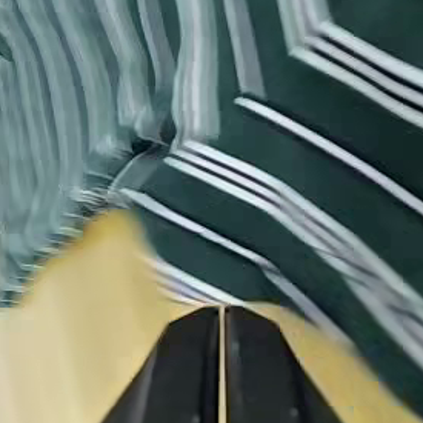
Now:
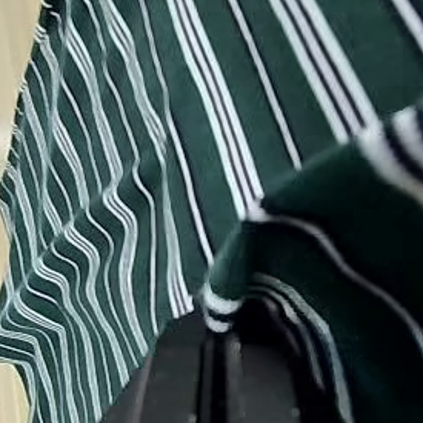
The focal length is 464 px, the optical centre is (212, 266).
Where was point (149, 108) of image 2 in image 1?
out of view
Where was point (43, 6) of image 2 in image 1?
out of view
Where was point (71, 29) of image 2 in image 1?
out of view
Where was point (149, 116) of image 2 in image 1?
out of view
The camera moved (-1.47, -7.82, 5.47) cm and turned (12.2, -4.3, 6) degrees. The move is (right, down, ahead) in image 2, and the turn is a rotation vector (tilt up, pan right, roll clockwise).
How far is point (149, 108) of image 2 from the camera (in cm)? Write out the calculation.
Match in image 1: out of view, so can't triangulate
Depth by eye ~ 12.9 cm
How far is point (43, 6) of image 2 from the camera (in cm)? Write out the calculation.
Match in image 1: out of view, so can't triangulate
Depth by eye ~ 19.5 cm
